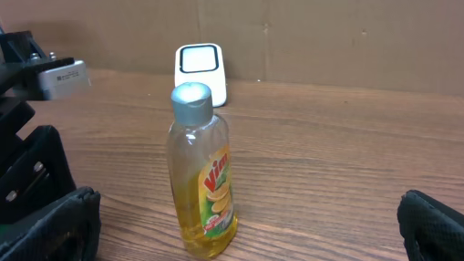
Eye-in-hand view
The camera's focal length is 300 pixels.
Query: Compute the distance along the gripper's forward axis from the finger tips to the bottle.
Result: approx. 12.1 centimeters
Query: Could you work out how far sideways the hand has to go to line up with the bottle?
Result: left by 4.7 centimeters
